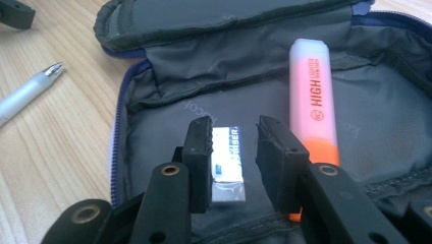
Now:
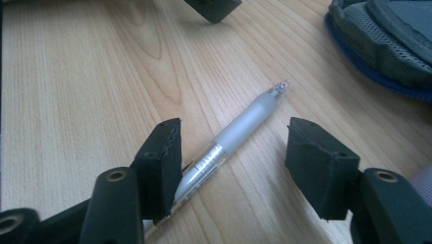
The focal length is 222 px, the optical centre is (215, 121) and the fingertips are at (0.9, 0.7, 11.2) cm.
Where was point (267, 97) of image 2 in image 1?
[43, 76]
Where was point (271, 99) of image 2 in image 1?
[45, 77]
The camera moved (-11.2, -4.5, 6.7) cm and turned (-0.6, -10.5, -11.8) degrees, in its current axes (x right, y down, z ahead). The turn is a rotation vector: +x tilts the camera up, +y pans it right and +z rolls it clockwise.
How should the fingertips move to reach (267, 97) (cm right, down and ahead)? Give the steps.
In image 1: (43, 76)
Lens distortion: small
Corrected for the turn = (43, 76) rotated by (0.6, 10.5, 11.8) degrees = (111, 52)
Disparity in x = 111 − 267 = -156 px
Pixels from centre = 111 − 215 = -104 px
Depth = (focal length × move right − pixels from centre × move ahead) ÷ disparity = (222 × (-11.2) − (-104) × 6.7) ÷ (-156) = (-2486.4 − (-696.8)) ÷ (-156) = -1789.6 ÷ (-156) = 11.5 cm
Right of the camera = (x − centre x) × depth ÷ focal length = (267 − 215) × 11.5 ÷ 222 = 2.7 cm
Down from the camera = (y − centre y) × depth ÷ focal length = (97 − 121) × 11.5 ÷ 222 = -1.2 cm
From the fingertips = (right, down, depth) − fingertips = (2.7, -1.2, 11.5) − (0.9, 0.7, 11.2) = (1.8, -1.9, 0.3) cm
Would the fingertips close on that exact spot? maybe
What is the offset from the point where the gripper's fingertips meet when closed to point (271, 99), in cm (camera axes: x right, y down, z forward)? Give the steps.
In image 1: (45, 77)
Lens distortion: small
Corrected for the turn = (45, 77) rotated by (0.6, 10.5, 11.8) degrees = (113, 53)
Disparity in x = 113 − 271 = -158 px
Pixels from centre = 113 − 215 = -102 px
Depth = (focal length × move right − pixels from centre × move ahead) ÷ disparity = (222 × (-11.2) − (-102) × 6.7) ÷ (-158) = (-2486.4 − (-683.4)) ÷ (-158) = -1803 ÷ (-158) = 11.4 cm
Right of the camera = (x − centre x) × depth ÷ focal length = (271 − 215) × 11.4 ÷ 222 = 2.9 cm
Down from the camera = (y − centre y) × depth ÷ focal length = (99 − 121) × 11.4 ÷ 222 = -1.1 cm
From the fingertips = (right, down, depth) − fingertips = (2.9, -1.1, 11.4) − (0.9, 0.7, 11.2) = (2.0, -1.8, 0.2) cm
Would the fingertips close on that exact spot? maybe
